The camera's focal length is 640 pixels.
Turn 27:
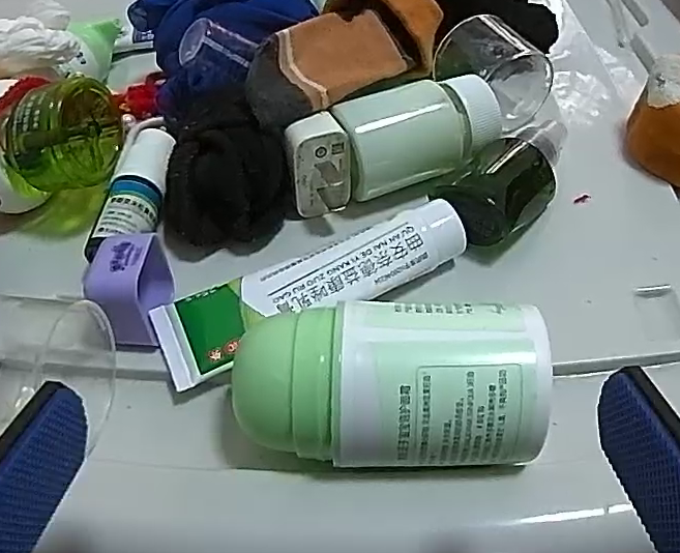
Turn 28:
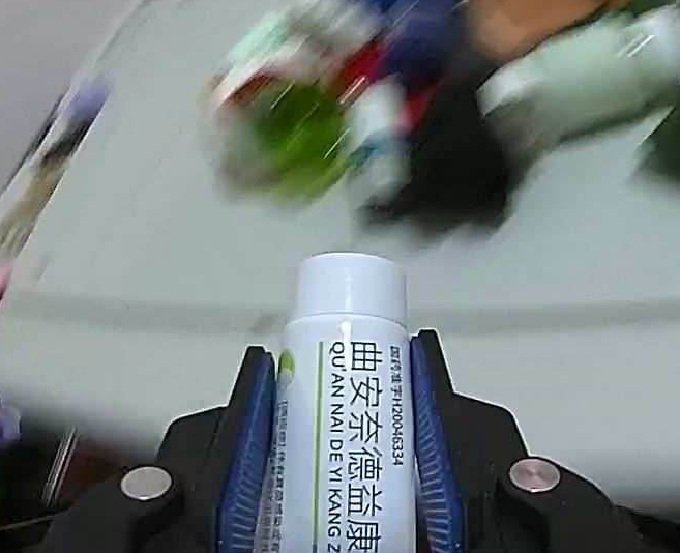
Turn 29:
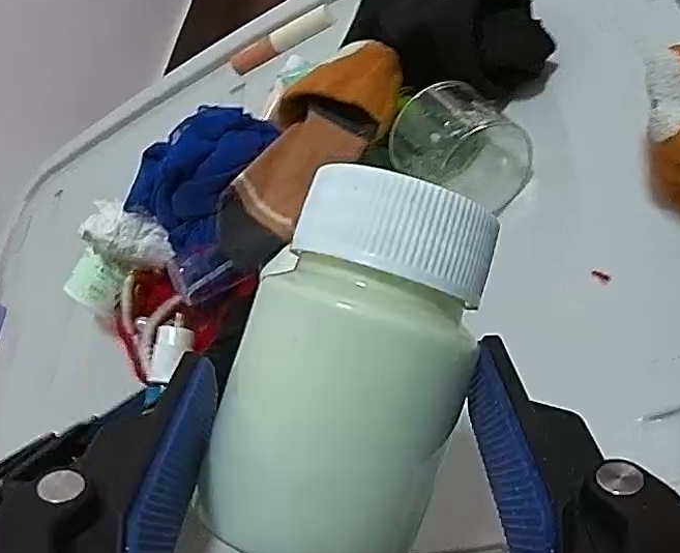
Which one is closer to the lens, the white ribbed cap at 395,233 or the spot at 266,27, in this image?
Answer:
The white ribbed cap at 395,233.
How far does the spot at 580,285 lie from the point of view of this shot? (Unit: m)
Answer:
0.223 m.
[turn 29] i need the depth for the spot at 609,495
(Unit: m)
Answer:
0.074 m.
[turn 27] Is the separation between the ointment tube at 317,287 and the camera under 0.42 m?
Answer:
Yes.
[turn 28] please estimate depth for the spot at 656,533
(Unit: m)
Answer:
0.070 m.
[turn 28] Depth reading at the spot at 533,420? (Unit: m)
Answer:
0.216 m.
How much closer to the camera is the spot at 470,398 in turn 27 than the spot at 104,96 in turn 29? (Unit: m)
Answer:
0.936 m.
